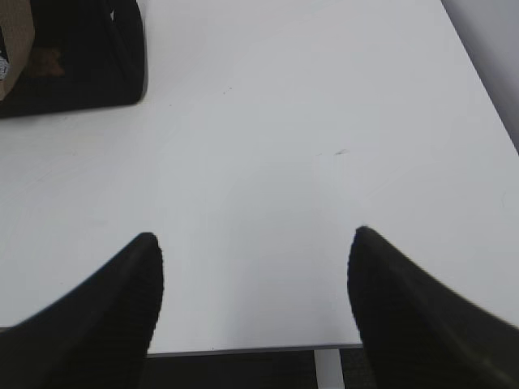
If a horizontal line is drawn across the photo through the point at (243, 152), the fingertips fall below it.
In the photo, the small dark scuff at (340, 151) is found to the right of the gripper.
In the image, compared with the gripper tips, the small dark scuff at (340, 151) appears higher.
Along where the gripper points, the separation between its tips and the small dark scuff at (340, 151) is 27.4 centimetres.
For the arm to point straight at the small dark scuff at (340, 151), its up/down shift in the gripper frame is 6.7 centimetres down.
